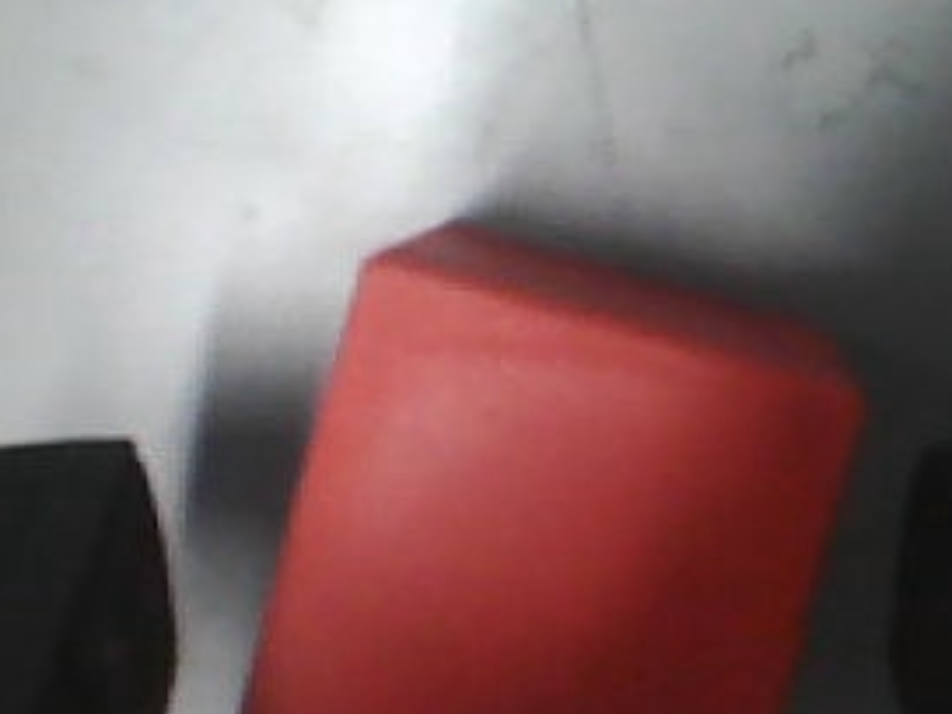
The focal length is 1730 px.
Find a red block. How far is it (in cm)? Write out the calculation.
Pixel: (575, 477)
Edges: (305, 476), (802, 623)
Span in the image = √((802 - 305)² + (623 - 476)²) = 518 px
Physical span ≈ 3.3 cm
Distance = focal length × physical span / span in the image = 1730 × 3.3 / 518 = 11.0 cm
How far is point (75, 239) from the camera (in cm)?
15.0
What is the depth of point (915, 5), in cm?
14.7
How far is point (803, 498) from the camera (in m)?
0.11
